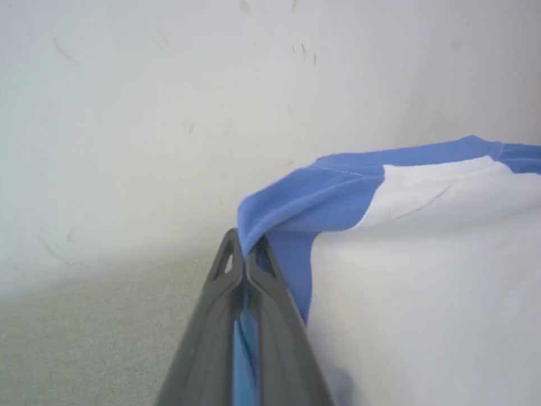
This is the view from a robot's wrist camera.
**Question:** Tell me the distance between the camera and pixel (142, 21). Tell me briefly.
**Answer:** About 27.3 centimeters from the camera.

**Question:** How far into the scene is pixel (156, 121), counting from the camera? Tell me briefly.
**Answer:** Maybe 33.7 centimeters.

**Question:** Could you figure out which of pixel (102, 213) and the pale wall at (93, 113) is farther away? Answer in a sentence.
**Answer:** Pixel (102, 213) is further.

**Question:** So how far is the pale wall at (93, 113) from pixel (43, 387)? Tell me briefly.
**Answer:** ~28.0 centimeters

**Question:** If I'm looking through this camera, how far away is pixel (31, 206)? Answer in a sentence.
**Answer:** I'd say 34.6 centimeters.

